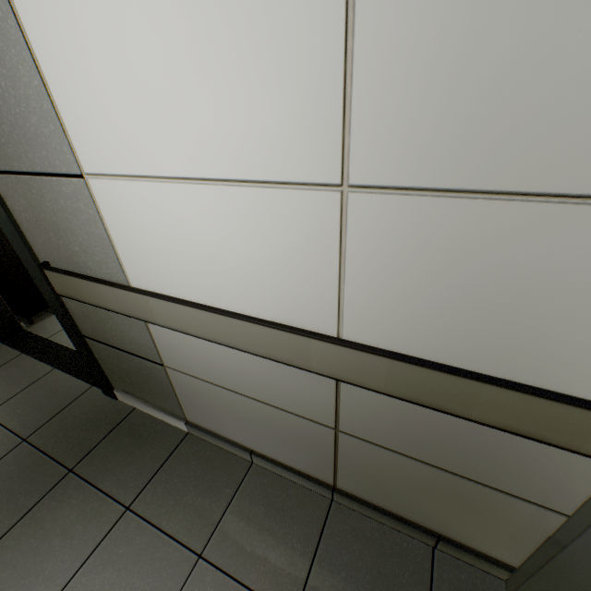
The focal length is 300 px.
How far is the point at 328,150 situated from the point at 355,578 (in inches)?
68.1

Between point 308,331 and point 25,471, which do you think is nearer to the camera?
point 308,331

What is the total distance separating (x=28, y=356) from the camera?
2684 mm

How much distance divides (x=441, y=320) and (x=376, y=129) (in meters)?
0.50

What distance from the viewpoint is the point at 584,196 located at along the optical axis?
21.5 inches

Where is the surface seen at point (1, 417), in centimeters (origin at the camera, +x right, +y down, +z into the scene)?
(-213, 89, 214)

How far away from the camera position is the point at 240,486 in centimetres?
167

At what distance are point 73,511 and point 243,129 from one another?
2.10 meters

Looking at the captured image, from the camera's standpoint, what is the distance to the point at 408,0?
1.68ft

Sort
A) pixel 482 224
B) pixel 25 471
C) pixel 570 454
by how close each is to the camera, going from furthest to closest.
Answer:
1. pixel 25 471
2. pixel 570 454
3. pixel 482 224

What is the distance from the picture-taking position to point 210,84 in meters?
0.73

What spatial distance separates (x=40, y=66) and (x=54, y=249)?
2.84ft

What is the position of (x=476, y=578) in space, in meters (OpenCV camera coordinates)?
(0.79, 1.24, 1.29)

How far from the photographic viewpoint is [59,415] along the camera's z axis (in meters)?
2.13

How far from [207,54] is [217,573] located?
1.97 m

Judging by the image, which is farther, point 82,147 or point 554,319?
point 82,147

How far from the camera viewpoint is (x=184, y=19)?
2.23 ft

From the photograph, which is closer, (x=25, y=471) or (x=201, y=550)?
(x=201, y=550)

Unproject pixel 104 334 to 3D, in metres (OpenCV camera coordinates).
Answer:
(-1.14, 0.24, 1.77)

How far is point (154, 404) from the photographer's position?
6.64 ft

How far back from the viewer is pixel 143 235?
3.73 feet

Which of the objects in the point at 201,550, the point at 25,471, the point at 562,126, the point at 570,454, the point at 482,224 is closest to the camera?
the point at 562,126

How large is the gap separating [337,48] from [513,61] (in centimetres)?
31
